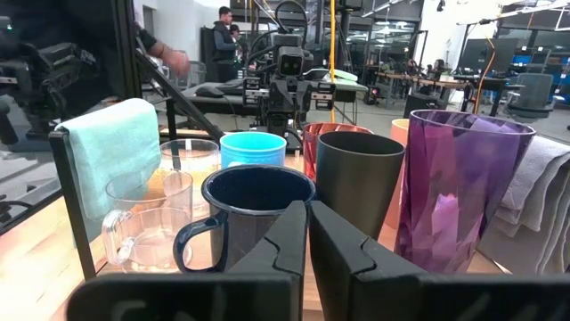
Question: The spot at pixel (266, 267) and the spot at pixel (337, 144): which of them is farther from the lens? Answer in a sentence.
Answer: The spot at pixel (337, 144) lies farther out.

Question: From the spot at pixel (337, 144), how far is the spot at pixel (202, 111), in mm? A rough figure will do. Tell me briefly.
Answer: Close to 976 millimetres.

Question: Of the spot at pixel (202, 111) and the spot at pixel (232, 178), which one is farther from the camera? Answer in a sentence.
Answer: It's the spot at pixel (202, 111).

Question: For this photo, is the spot at pixel (149, 138) or the spot at pixel (181, 122) closer to the camera? Answer in a sentence.
Answer: The spot at pixel (149, 138) is closer.

Question: From where this photo was taken, how far away is the spot at pixel (36, 129), in mm? A rough figure will do. Tell me briefly.
Answer: Somewhere near 729 millimetres.

Question: How far do you reckon the spot at pixel (232, 178) is from the spot at pixel (36, 129), in mm? A rough figure will do. Tell me briefly.
Answer: Roughly 731 millimetres.

